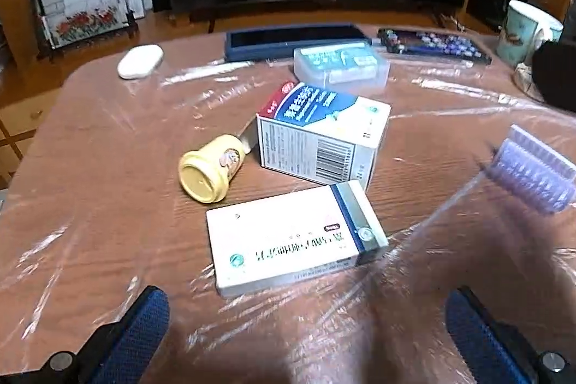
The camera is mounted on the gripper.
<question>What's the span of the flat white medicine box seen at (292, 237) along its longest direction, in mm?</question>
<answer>Roughly 91 millimeters.</answer>
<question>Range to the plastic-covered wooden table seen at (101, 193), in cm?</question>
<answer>It's 21.0 centimeters away.</answer>
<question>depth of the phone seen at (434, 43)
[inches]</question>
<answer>Estimated at 14.2 inches.</answer>
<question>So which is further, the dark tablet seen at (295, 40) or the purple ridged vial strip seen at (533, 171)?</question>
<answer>The farther one is the dark tablet.</answer>
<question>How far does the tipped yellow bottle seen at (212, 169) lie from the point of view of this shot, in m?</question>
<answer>It's 0.187 meters away.</answer>
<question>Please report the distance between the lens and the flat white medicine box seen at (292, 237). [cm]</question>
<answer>Approximately 17.4 centimeters.</answer>
